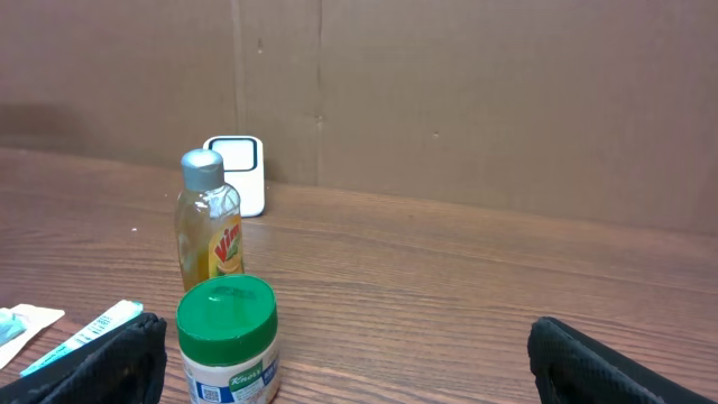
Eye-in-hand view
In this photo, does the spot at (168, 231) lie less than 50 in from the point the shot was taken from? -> Yes
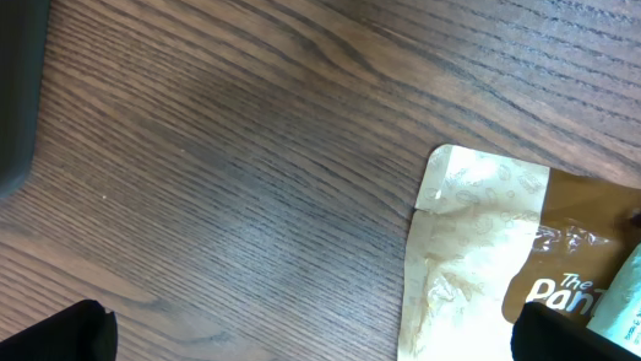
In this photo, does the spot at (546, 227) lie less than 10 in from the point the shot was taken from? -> Yes
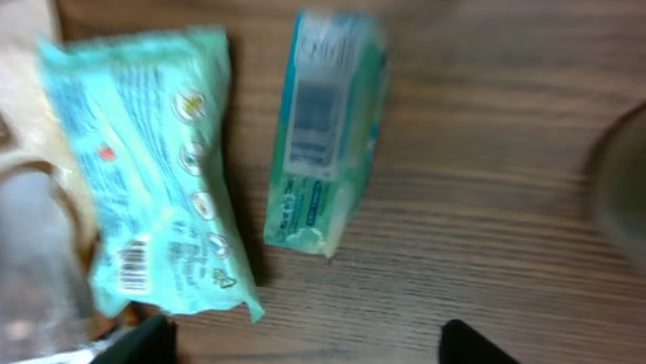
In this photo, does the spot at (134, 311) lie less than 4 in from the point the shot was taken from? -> No
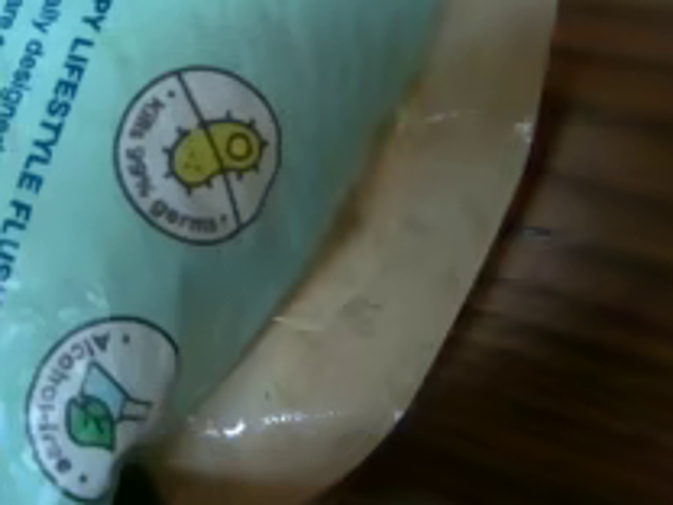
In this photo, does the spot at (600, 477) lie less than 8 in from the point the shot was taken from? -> Yes
